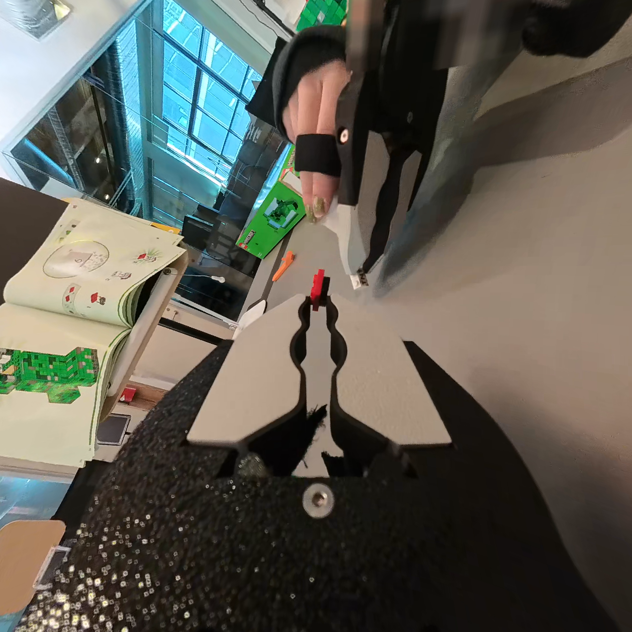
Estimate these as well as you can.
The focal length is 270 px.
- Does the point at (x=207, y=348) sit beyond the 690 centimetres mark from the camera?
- No
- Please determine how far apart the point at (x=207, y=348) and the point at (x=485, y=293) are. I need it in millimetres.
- 3963 millimetres
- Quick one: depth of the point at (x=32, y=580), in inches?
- 47.0 inches
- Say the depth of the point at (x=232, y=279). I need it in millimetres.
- 3973 millimetres
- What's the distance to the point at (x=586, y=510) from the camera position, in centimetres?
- 7.9 centimetres
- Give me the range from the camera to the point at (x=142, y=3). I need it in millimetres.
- 2650 millimetres
